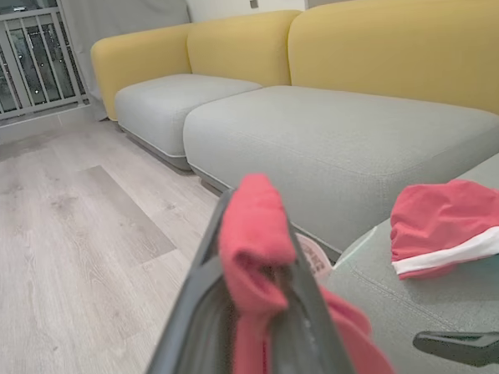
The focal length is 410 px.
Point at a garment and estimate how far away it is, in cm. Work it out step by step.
Position in the image: (458, 224)
Endpoints: (464, 181), (469, 261)
Size in pixels = √((469 − 464)² + (261 − 181)²) = 80 px
Physical size ≈ 9.7 cm
Distance = focal length × physical size ÷ size in pixels = 410 × 9.7 ÷ 80 = 49.7 cm
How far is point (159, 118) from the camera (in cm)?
209.8
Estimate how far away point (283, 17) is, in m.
2.162
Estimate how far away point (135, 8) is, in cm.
366.3
